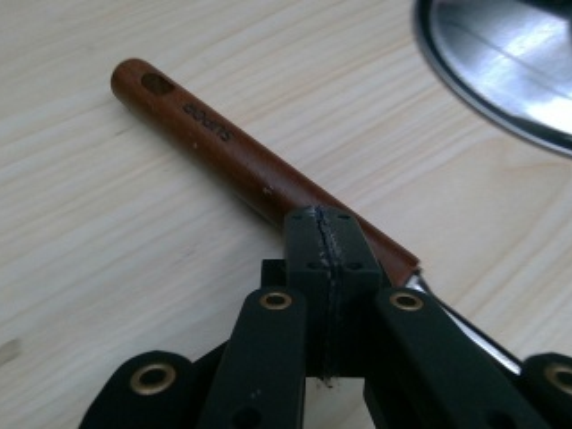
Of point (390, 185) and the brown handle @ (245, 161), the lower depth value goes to the brown handle @ (245, 161).
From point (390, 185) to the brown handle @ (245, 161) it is 5.7 centimetres.
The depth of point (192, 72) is 16.3 centimetres.
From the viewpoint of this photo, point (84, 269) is 12.2 centimetres away.
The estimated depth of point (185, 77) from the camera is 16.1 centimetres.
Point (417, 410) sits 5.5 centimetres from the camera.
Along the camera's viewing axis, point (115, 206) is 13.3 centimetres out.
